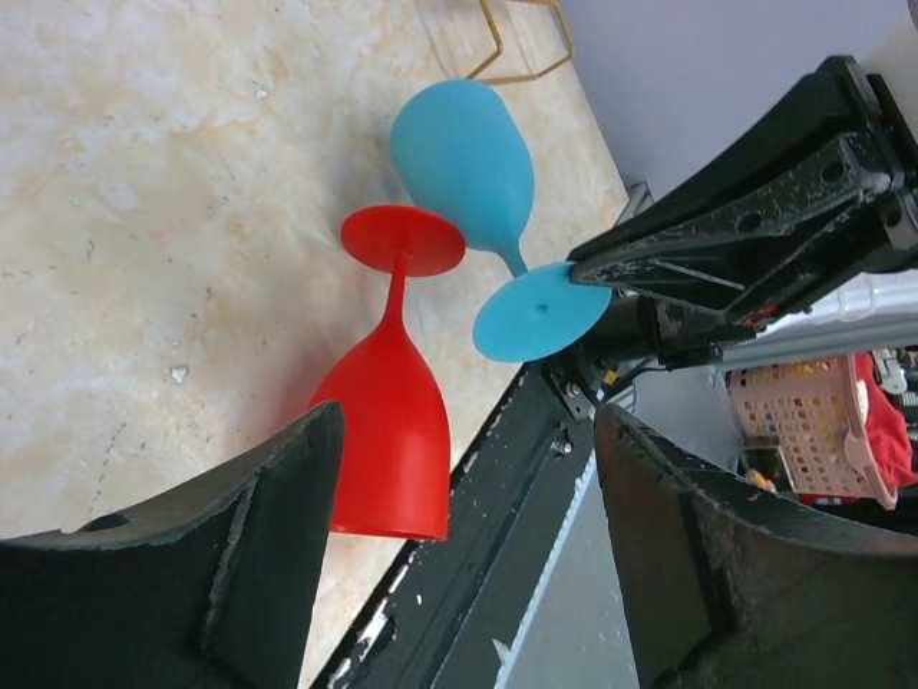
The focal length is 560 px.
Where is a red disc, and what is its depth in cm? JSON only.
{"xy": [377, 233], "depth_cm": 32.2}
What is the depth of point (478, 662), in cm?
36.6
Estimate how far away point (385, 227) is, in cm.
31.7
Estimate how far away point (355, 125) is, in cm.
37.4
